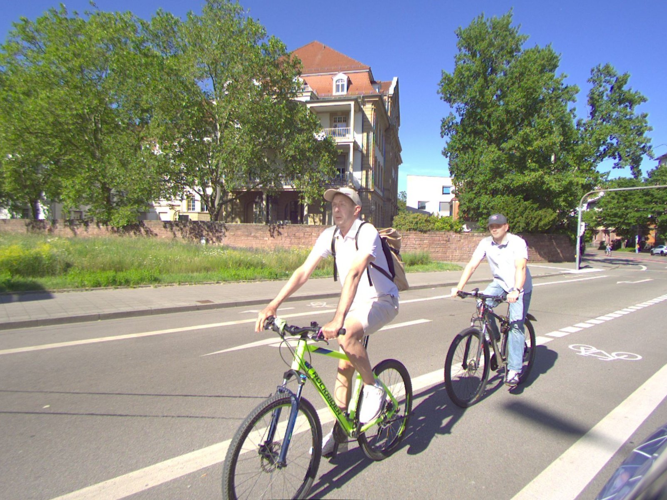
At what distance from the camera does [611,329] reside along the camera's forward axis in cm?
784

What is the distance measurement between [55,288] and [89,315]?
115 inches

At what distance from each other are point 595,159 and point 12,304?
37.6 metres

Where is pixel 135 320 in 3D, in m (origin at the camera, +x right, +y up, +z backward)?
(-3.82, -1.30, -7.80)

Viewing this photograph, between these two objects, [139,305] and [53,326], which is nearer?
[53,326]

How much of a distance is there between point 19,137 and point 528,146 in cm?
3872

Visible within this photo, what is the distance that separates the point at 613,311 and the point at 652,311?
46.5 inches

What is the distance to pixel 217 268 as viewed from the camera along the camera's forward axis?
1446 centimetres

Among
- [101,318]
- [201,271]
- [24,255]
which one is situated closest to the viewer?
[101,318]

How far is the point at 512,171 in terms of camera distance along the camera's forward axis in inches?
1362

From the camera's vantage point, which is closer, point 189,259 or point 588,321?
point 588,321

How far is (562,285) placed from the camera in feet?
54.5

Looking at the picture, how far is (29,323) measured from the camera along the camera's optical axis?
7.04m

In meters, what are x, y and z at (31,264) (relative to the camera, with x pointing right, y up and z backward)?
(-8.25, -0.38, -10.95)

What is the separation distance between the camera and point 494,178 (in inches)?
1481

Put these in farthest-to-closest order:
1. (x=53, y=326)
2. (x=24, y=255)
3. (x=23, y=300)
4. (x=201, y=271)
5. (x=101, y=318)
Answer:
(x=201, y=271) → (x=24, y=255) → (x=23, y=300) → (x=101, y=318) → (x=53, y=326)

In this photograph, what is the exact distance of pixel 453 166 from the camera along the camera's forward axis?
4063cm

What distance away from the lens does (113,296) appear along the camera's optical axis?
9.49 meters

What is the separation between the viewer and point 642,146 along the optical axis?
3037 centimetres

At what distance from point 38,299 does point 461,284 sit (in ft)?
29.0

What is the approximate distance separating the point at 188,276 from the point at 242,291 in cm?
229

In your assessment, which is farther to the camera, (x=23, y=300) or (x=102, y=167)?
(x=102, y=167)

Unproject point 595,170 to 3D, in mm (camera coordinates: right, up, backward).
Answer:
(20790, 6083, -33878)
